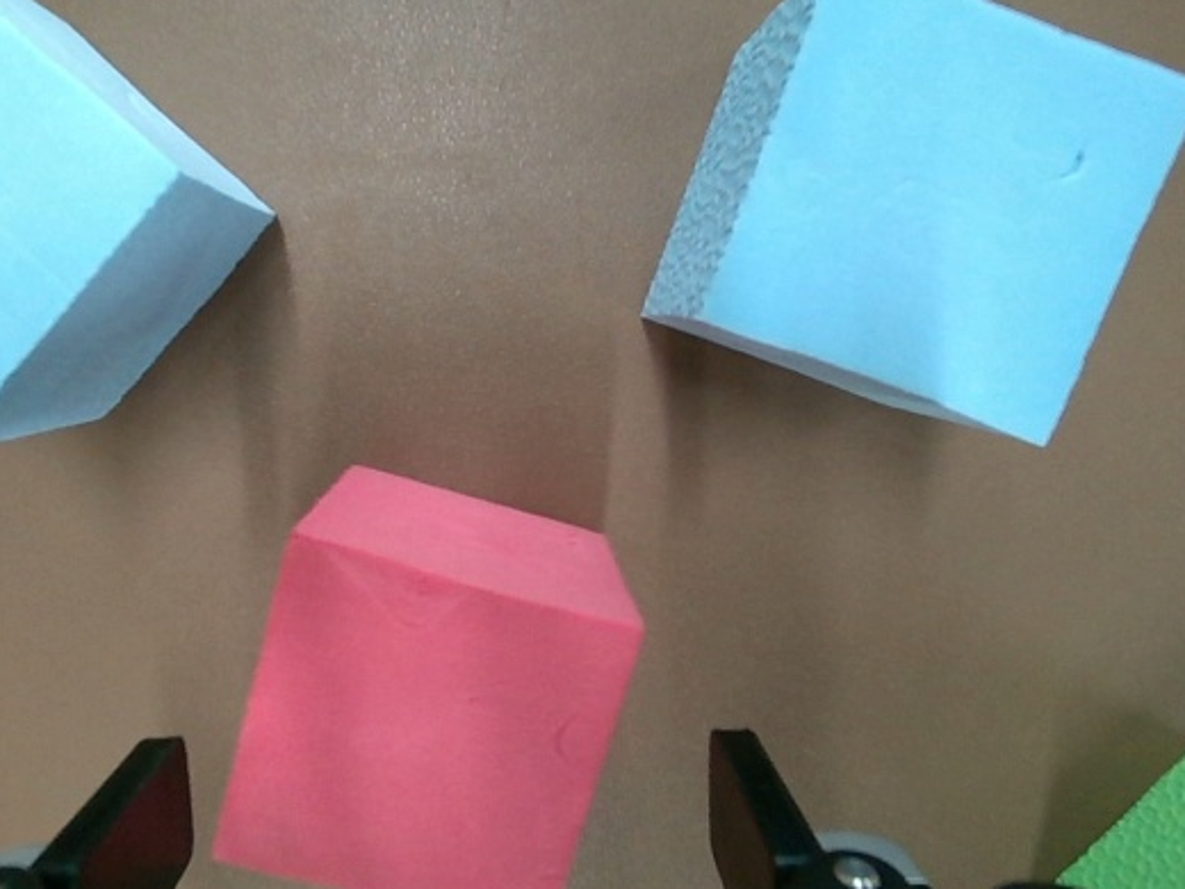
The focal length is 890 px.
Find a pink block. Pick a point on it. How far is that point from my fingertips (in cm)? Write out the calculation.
Where the fingertips would meet: pixel (450, 748), depth ~ 16.4 cm
Pink block: pixel (450, 650), depth ~ 14.2 cm
Ahead = object depth - fingertip depth = 14.2 - 16.4 = -2.2 cm
Right of the fingertips ~ 0.1 cm
Down from the fingertips ~ -2.4 cm
Total distance = sqrt(ahead**2 + right**2 + down**2) = sqrt((-2.2)**2 + 0.1**2 + (-2.4)**2) = 3.3 cm
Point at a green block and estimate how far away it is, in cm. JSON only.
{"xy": [1165, 862], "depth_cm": 19.7}
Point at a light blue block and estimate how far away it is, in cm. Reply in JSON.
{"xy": [5, 231], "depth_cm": 13.4}
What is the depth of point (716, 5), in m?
0.187
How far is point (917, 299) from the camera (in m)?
0.137
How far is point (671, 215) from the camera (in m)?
0.193
